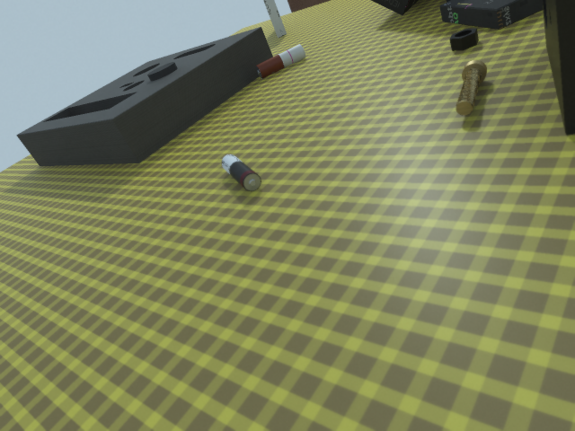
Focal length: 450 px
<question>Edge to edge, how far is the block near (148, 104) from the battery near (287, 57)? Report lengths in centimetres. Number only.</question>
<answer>0.6</answer>
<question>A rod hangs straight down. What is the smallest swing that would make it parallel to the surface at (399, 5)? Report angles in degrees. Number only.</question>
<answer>0</answer>
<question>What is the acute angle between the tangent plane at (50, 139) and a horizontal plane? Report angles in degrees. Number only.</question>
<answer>90</answer>
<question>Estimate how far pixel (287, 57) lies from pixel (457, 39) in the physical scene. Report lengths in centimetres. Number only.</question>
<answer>19.1</answer>
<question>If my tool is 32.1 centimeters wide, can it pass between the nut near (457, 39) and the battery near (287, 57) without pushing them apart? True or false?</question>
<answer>false</answer>
